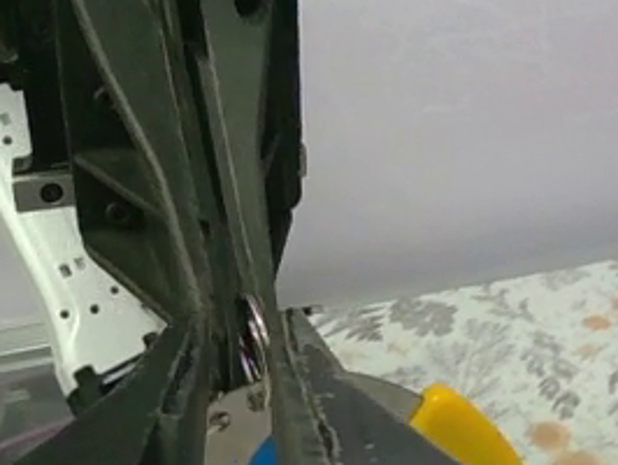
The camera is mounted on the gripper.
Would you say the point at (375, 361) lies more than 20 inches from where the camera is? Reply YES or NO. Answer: YES
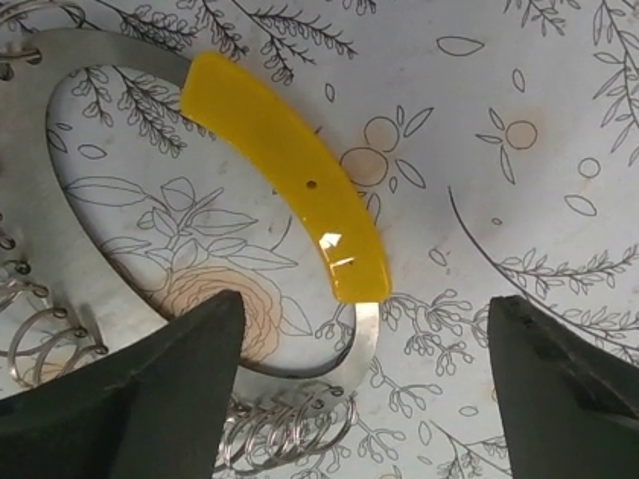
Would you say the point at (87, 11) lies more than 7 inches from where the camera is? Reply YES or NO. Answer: NO
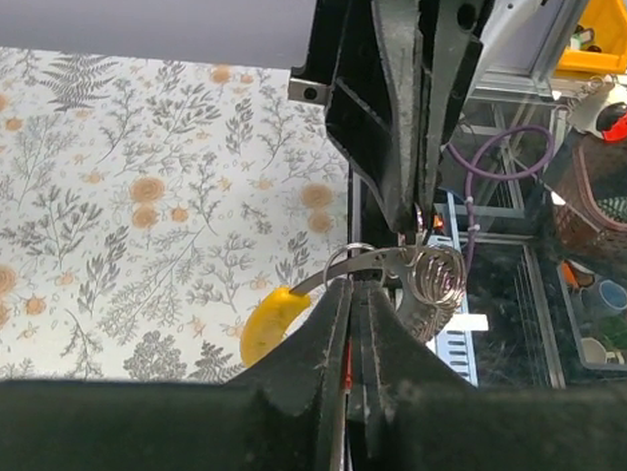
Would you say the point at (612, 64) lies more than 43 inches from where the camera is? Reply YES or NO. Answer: NO
